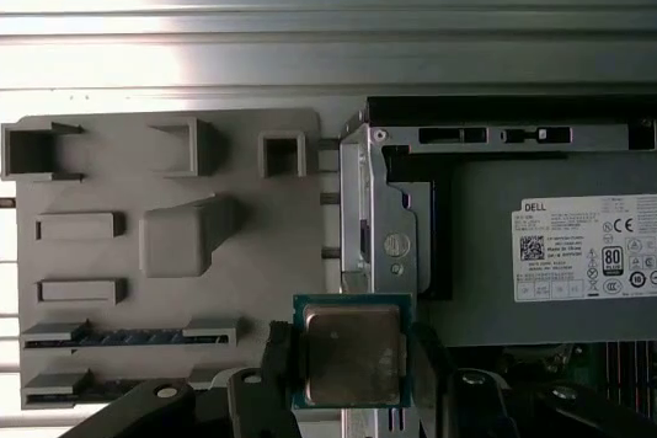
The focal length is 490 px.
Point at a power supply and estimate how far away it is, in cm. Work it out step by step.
Position in the image: (578, 226)
Opposite edges: (527, 96), (527, 342)
Span in the image = 342 - 96 = 246 px
True span ≈ 10.1 cm
Depth = focal length * true span / span in the image = 490 * 10.1 / 246 = 20.1 cm
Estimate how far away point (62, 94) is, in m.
0.356
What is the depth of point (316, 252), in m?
0.353
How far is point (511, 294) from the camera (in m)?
0.200
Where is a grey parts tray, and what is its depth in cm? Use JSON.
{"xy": [283, 250], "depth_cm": 35.2}
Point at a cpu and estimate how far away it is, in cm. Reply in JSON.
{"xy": [353, 352], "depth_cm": 15.1}
